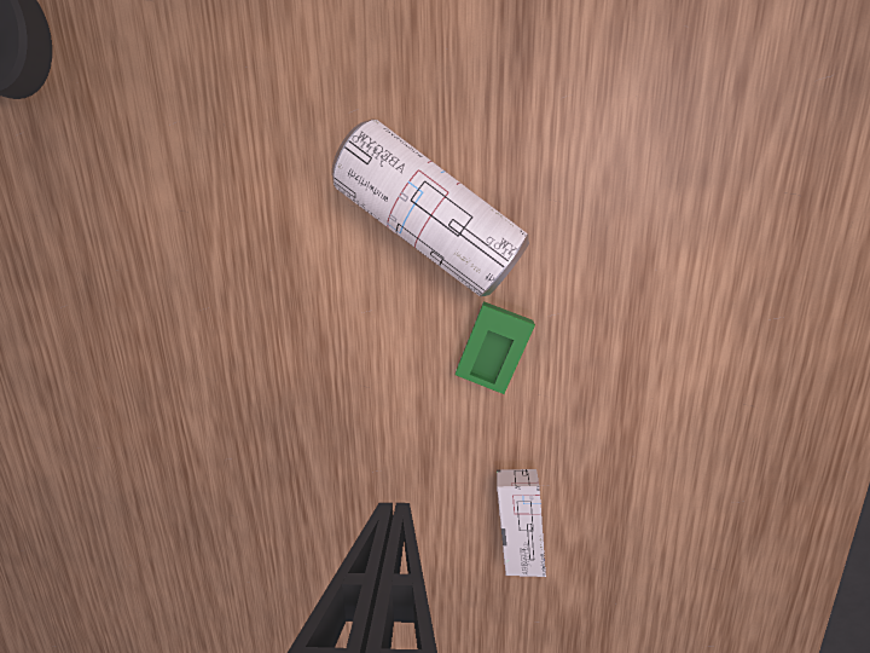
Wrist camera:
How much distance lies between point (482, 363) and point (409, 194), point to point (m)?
0.140 m

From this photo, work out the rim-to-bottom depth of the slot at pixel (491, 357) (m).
0.008 m

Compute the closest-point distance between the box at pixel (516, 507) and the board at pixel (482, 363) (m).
0.077 m

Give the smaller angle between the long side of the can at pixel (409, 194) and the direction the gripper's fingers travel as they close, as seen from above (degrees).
37°

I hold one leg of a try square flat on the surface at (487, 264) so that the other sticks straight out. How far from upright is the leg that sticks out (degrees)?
8°

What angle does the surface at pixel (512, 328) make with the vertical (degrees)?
90°

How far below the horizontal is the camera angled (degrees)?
74°

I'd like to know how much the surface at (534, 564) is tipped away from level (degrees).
0°

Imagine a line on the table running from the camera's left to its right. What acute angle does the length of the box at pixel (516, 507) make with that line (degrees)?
83°

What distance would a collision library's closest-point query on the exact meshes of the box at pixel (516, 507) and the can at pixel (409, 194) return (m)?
0.158 m

